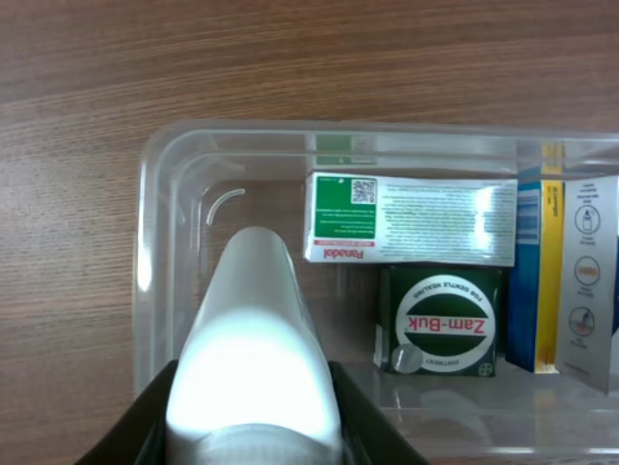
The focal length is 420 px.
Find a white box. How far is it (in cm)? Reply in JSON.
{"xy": [615, 284], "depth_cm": 20.1}
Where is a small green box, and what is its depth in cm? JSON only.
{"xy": [437, 301], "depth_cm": 23.7}
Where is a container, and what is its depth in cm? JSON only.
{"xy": [226, 168], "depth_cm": 25.9}
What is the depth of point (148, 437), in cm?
6.1
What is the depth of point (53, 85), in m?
0.26
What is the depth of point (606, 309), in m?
0.20
